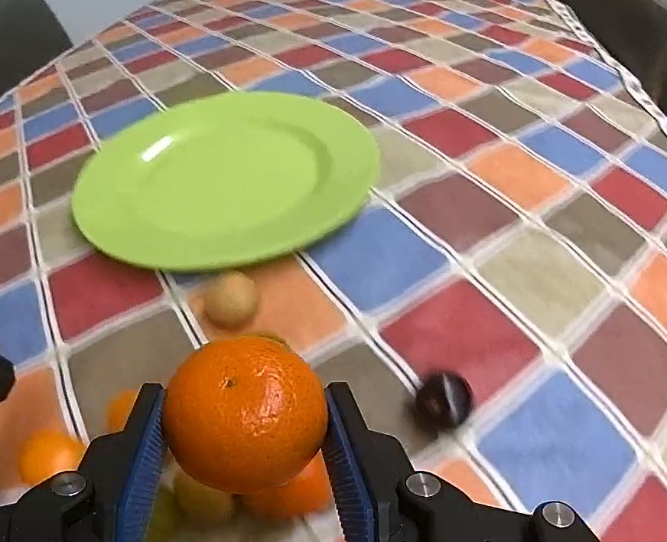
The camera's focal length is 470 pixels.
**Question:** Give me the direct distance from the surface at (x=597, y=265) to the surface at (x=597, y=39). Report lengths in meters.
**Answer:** Around 0.584 m, point to point.

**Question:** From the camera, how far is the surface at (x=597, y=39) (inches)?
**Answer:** Close to 24.6 in.

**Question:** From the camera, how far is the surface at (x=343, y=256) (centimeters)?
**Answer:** Approximately 27.8 cm.

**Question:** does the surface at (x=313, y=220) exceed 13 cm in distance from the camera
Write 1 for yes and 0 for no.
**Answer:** 1

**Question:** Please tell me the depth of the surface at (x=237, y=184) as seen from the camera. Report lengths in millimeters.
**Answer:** About 322 mm from the camera.

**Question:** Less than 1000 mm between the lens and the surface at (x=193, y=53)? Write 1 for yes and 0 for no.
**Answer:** 1

